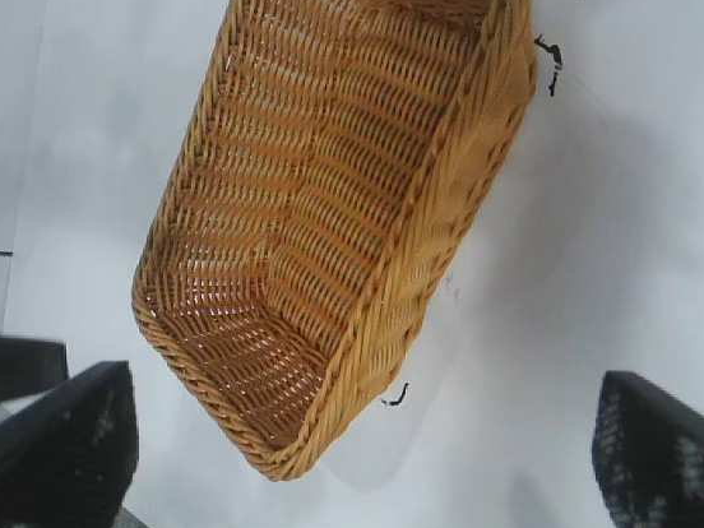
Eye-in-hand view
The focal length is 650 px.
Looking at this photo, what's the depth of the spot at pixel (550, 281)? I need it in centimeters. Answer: Around 32.8cm.
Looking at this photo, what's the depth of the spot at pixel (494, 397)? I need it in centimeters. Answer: Around 34.4cm.
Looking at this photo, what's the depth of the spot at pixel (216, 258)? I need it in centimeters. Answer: Around 42.2cm.
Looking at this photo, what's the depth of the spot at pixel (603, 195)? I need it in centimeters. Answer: Around 31.4cm.
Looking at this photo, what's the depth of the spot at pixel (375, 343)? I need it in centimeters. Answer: Around 30.9cm.
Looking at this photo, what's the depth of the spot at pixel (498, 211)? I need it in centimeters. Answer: Around 34.8cm.
